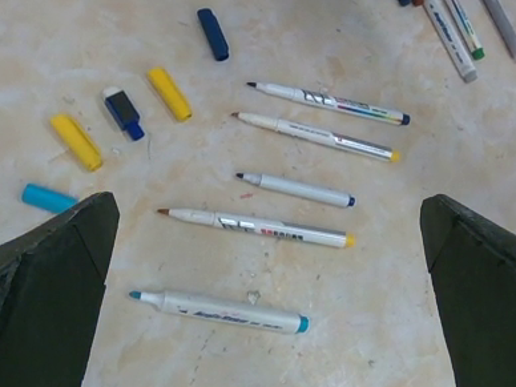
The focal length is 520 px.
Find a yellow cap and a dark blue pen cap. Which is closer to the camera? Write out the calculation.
Yellow cap: pixel (69, 130), depth ≈ 32.6 cm
Dark blue pen cap: pixel (209, 21), depth ≈ 39.2 cm
Comparison: 32.6 < 39.2
Answer: yellow cap
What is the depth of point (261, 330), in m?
0.33
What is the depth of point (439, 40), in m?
0.48
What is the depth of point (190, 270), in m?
0.33
